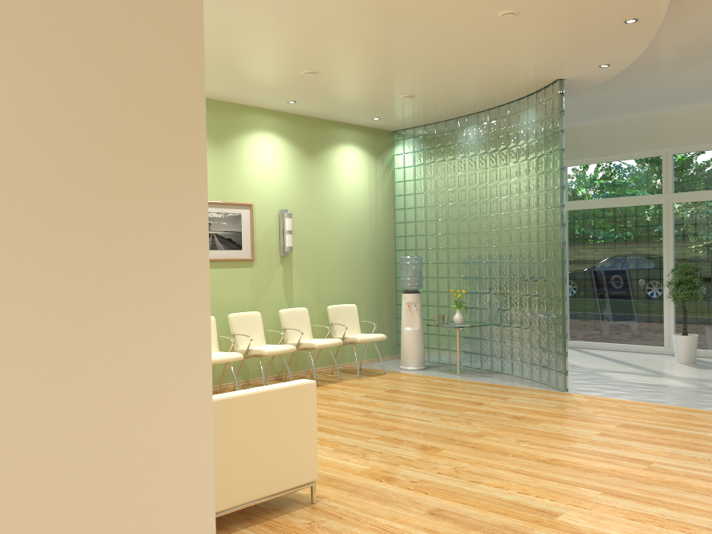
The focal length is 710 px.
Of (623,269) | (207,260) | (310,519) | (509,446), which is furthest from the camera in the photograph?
(623,269)

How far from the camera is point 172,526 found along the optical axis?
3.02 meters

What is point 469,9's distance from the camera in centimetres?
544

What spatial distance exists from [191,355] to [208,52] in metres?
4.02

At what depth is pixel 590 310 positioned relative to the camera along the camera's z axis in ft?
36.9

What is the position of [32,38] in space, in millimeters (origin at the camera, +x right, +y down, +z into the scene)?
(-1202, -848, 2612)

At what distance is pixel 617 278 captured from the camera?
1093 cm

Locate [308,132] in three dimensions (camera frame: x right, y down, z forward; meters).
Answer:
(-0.62, -1.76, 9.23)

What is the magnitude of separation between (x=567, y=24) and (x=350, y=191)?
4.44 m

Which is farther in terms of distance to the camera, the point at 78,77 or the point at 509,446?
the point at 509,446

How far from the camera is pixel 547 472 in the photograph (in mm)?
4786

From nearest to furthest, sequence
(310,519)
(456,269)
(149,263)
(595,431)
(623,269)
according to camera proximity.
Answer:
(149,263)
(310,519)
(595,431)
(456,269)
(623,269)

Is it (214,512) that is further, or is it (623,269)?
(623,269)

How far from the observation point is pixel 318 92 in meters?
7.93

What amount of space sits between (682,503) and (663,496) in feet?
0.42

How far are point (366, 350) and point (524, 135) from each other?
366cm

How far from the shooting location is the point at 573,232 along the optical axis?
37.4ft

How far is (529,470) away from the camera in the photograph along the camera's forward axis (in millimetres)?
4847

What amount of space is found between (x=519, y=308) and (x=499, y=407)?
1.99m

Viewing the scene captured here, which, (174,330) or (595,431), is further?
(595,431)

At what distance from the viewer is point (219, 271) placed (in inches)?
322

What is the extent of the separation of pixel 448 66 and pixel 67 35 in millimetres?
4880

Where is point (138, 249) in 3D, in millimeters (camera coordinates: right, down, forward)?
(-903, -73, 2920)
